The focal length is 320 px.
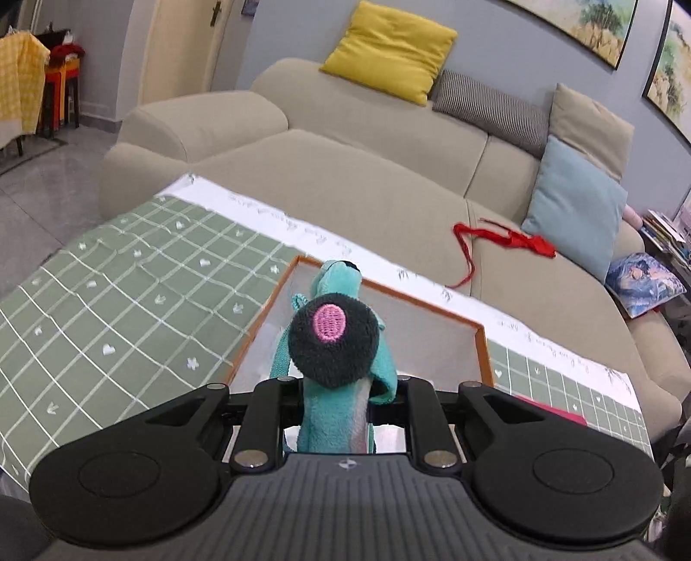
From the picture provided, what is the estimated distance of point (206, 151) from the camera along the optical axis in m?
0.729

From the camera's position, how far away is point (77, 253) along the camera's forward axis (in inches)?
13.52

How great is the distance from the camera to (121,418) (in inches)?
9.07

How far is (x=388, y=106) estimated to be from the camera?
1051 millimetres

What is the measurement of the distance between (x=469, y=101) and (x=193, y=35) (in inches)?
87.68

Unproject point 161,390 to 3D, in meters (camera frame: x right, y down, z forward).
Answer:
(-0.182, 0.101, 0.270)

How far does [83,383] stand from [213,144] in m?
0.711

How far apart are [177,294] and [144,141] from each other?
0.593 m

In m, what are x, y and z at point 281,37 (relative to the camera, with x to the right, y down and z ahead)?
(-0.296, -1.144, 1.125)

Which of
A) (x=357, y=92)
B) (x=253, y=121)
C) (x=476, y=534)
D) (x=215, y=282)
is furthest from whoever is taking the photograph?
(x=357, y=92)

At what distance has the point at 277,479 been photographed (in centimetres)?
5.2

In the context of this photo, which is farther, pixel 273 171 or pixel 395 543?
pixel 273 171

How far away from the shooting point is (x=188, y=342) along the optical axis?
322 mm

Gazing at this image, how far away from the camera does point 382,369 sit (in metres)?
0.095

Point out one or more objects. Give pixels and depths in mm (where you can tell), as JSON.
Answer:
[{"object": "red cord", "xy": [505, 242]}, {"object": "teal plush toy", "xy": [335, 341], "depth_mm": 85}, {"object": "beige sofa", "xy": [389, 190], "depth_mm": 838}]

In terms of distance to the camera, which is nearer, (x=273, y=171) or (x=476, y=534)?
(x=476, y=534)

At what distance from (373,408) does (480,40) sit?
1.443 meters

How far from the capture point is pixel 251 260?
1.500 feet
